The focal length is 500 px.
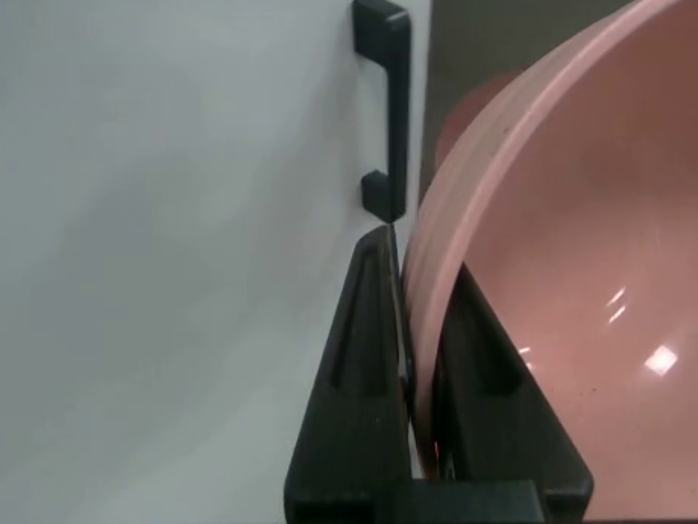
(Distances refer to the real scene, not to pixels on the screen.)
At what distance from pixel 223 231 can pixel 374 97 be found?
0.281 feet

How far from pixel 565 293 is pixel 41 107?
6.16 inches

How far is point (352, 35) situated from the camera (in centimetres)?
18.8

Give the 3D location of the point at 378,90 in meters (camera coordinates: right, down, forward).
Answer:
(0.013, -0.074, 0.214)

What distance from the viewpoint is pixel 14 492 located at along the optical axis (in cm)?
20.7

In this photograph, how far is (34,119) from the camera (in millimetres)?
133

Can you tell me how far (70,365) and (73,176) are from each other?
3.09 inches

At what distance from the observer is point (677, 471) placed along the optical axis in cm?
14.0

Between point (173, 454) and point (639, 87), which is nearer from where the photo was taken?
point (639, 87)

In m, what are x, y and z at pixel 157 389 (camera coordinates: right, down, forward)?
(-0.088, 0.059, 0.229)

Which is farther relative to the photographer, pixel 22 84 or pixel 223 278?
pixel 223 278

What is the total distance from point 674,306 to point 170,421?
22.6 centimetres

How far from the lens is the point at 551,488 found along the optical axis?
0.198 feet

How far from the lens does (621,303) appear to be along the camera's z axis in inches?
5.97

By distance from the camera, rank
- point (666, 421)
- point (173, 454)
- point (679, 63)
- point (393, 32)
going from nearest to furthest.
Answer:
point (679, 63)
point (666, 421)
point (393, 32)
point (173, 454)

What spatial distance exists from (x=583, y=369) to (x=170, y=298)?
155mm

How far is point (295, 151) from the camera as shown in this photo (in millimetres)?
201

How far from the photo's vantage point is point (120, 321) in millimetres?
192

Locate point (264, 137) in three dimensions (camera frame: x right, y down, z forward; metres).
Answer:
(-0.032, -0.047, 0.187)

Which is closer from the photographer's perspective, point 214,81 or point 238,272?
point 214,81

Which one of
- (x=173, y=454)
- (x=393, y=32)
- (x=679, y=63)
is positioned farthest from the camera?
(x=173, y=454)

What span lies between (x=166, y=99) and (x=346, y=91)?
0.247ft

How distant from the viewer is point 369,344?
0.083m
